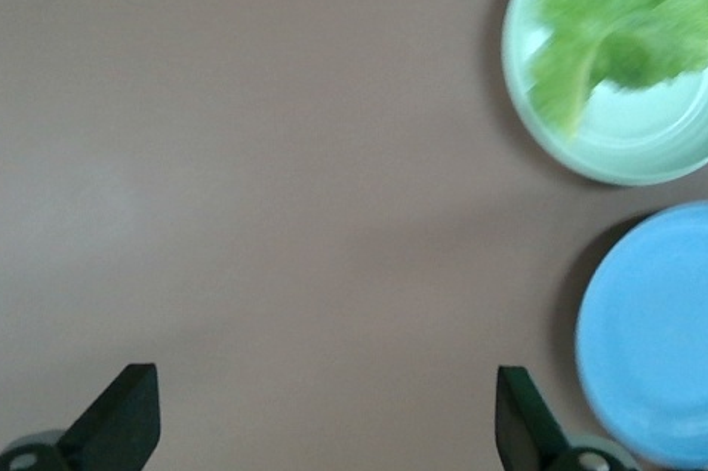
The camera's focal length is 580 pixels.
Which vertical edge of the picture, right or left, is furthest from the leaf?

left

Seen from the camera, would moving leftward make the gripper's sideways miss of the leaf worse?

yes

